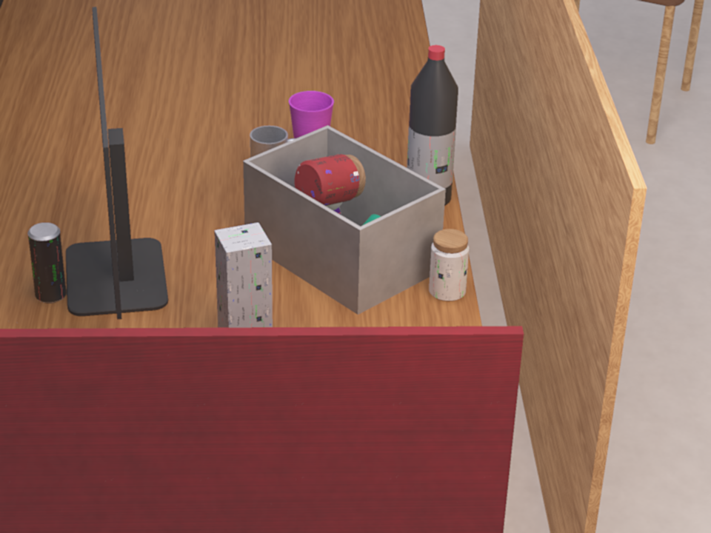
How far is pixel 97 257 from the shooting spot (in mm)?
2681

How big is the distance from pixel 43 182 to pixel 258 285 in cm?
68.6

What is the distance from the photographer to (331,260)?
8.433 ft

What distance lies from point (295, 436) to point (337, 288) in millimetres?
399

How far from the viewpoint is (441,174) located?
2827mm

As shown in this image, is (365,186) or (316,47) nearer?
(365,186)

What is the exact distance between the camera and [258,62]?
132.51 inches

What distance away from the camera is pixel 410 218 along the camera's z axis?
2560 mm

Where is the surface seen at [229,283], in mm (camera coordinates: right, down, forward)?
(-200, 26, 2403)

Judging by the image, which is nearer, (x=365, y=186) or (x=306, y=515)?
(x=306, y=515)

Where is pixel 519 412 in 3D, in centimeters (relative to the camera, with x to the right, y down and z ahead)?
(36.4, 32.4, 336.5)

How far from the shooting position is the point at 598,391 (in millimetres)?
2572

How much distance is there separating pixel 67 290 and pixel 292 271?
39.1 centimetres

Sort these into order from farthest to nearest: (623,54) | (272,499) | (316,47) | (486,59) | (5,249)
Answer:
(623,54)
(486,59)
(316,47)
(5,249)
(272,499)

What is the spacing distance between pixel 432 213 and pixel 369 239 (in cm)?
14.7

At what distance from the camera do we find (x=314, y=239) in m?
2.584

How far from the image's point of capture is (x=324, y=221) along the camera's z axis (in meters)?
2.544
